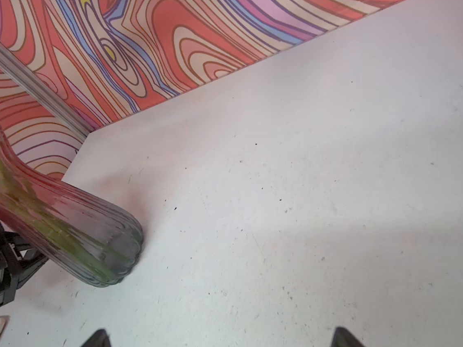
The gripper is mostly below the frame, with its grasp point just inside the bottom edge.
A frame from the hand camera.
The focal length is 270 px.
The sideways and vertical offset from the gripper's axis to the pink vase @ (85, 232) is 153 mm to the left and 108 mm down.
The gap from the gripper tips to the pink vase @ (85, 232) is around 284 mm.
